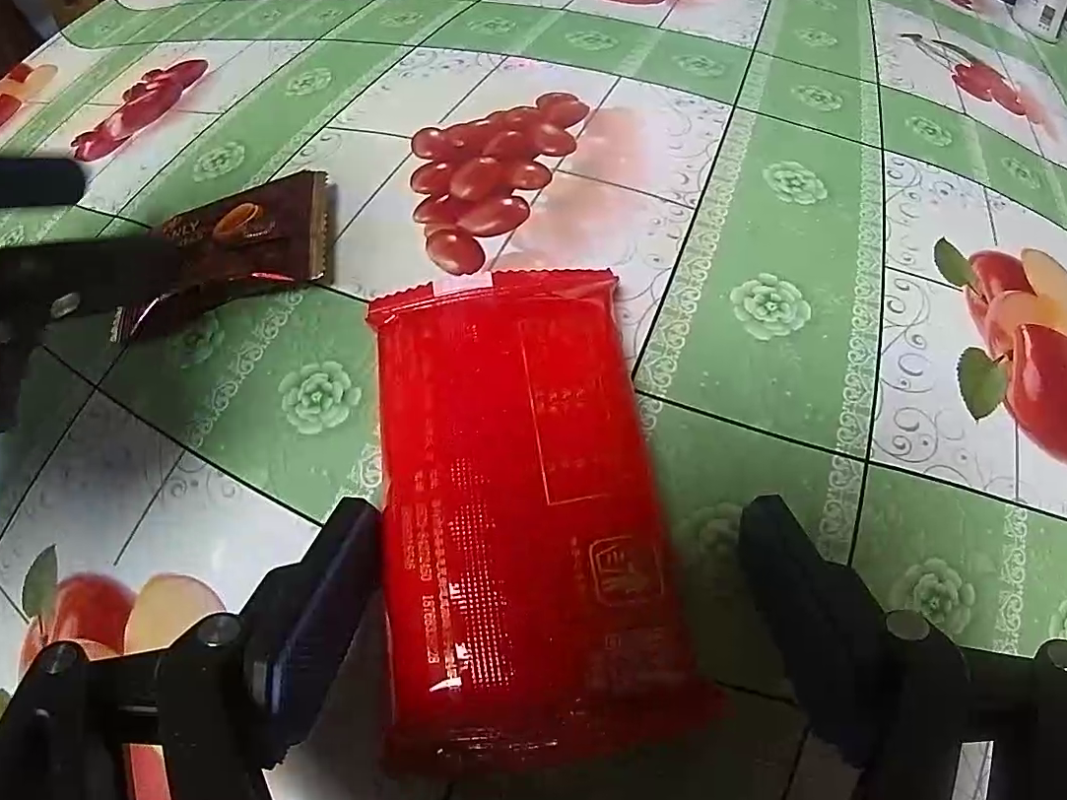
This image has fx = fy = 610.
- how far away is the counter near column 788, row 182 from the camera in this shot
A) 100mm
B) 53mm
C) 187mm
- C)
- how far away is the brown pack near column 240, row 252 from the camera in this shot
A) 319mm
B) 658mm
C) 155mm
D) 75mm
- C)
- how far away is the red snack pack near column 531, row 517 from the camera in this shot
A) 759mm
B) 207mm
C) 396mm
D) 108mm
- D)
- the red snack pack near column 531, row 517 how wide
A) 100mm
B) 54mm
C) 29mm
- B)
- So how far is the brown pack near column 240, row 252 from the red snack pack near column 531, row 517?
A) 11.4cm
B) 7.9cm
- A)
